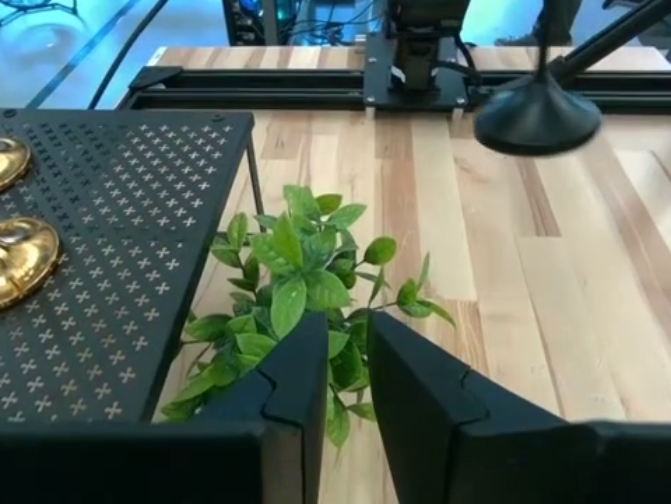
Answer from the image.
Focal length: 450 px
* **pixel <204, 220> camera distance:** 27.0 centimeters
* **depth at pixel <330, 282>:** 20.7 centimeters
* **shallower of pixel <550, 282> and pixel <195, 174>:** Pixel <195, 174>
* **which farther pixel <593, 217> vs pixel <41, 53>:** Pixel <41, 53>
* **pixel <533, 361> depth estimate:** 36.2 centimeters
